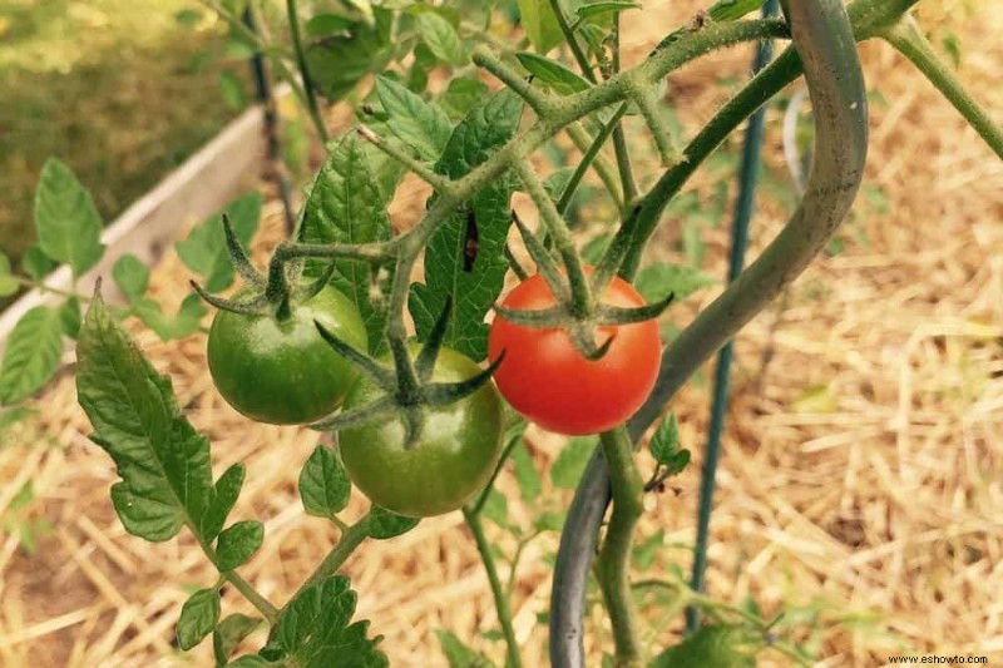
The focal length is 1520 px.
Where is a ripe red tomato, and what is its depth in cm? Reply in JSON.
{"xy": [568, 372], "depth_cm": 29.0}
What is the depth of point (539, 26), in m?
0.378
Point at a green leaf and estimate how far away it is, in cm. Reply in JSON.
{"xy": [453, 233], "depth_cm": 32.9}
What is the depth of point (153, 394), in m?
0.346
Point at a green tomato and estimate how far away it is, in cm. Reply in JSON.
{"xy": [434, 451], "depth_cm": 30.0}
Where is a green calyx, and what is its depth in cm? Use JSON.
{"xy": [404, 381], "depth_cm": 29.3}
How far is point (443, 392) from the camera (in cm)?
29.3
